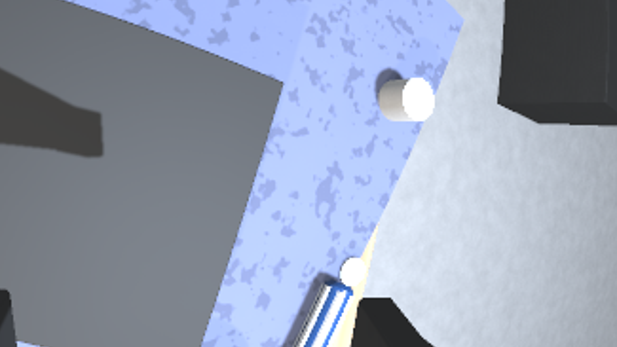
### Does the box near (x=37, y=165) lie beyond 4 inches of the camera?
Yes.

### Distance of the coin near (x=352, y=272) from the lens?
Approximately 13.4 inches.

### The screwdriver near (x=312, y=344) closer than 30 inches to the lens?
Yes.

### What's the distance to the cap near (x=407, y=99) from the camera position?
Approximately 12.7 inches.

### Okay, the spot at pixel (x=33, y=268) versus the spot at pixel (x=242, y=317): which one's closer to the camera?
The spot at pixel (x=33, y=268).

